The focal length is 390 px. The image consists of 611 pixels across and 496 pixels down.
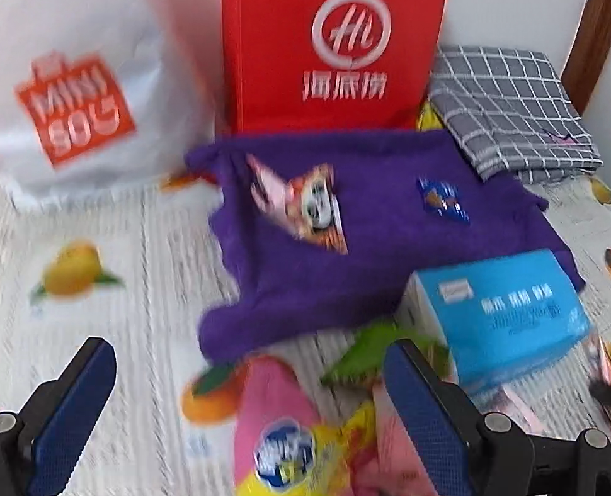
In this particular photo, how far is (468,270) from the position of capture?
27.4 cm

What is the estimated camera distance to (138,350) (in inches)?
10.30

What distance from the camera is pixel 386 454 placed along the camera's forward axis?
0.675 feet

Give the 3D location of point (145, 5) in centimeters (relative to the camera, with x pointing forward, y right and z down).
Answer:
(23.5, -11.6, -18.6)

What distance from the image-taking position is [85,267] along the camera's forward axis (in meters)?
0.300

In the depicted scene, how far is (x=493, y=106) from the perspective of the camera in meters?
0.476

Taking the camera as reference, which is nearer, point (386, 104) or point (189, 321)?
point (189, 321)

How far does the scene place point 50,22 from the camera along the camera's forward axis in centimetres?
19.9

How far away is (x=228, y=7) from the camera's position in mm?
324

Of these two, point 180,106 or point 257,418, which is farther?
point 180,106

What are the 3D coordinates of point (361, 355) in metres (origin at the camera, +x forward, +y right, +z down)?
(0.251, 0.038, 0.072)

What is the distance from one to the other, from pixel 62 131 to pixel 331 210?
0.825 ft

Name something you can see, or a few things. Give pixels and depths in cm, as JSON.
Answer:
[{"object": "folded checked cloth", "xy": [508, 111], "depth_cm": 48.2}, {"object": "purple cloth", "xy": [356, 255], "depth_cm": 34.5}, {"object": "green packet", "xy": [375, 349], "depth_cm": 24.6}, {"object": "white plastic bag", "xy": [55, 41], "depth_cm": 21.5}, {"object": "red paper bag", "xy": [332, 22], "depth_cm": 32.4}, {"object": "blue box", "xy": [501, 317], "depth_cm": 24.8}]

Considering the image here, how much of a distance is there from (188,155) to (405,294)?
0.801 ft

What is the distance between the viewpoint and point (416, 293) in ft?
0.880

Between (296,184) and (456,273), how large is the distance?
0.480 feet

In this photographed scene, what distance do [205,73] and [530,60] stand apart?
0.541 metres

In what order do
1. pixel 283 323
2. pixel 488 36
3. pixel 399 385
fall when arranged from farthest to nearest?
pixel 488 36, pixel 283 323, pixel 399 385
